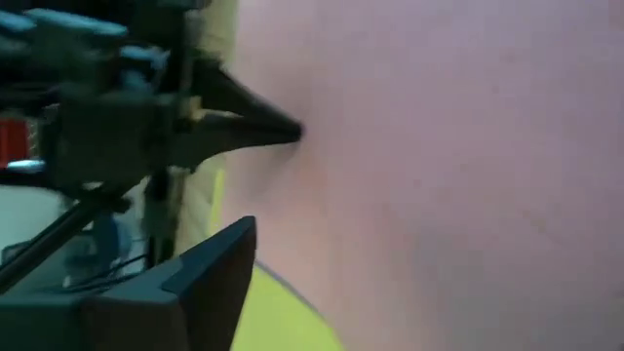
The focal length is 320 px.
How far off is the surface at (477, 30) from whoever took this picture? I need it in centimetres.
13.5
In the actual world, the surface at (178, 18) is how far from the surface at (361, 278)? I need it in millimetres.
183
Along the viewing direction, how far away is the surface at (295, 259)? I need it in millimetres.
239
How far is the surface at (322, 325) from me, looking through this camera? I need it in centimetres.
22.1
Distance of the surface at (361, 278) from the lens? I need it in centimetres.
19.2
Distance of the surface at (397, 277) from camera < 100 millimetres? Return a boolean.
false
